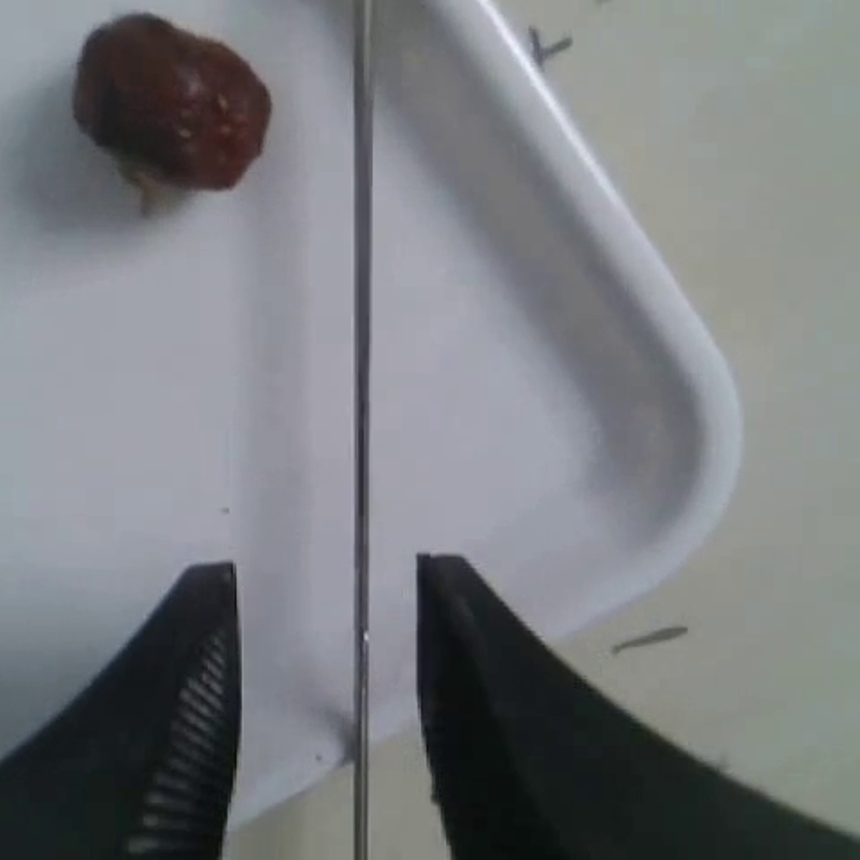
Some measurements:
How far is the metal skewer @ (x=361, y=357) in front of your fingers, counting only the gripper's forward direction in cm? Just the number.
3.6
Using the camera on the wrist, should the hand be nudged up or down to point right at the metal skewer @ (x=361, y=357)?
up
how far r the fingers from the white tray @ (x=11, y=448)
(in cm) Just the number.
6.5
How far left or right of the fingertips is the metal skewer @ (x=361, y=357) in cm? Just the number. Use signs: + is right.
0.6
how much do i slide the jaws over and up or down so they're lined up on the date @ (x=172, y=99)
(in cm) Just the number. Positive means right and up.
-1.9, 6.7
